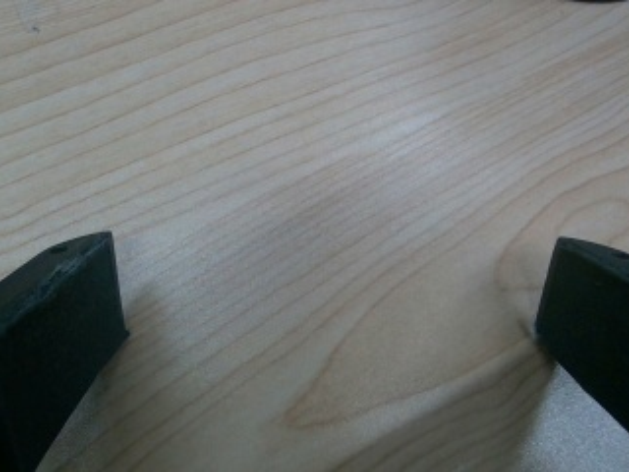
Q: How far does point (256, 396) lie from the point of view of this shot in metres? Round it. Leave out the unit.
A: 0.09
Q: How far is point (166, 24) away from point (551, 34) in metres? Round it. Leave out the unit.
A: 0.12
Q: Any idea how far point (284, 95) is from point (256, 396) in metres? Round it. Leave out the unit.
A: 0.08
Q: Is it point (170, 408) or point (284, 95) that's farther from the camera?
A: point (284, 95)
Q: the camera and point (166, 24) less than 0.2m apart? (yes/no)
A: Yes.
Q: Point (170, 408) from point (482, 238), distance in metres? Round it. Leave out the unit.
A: 0.08
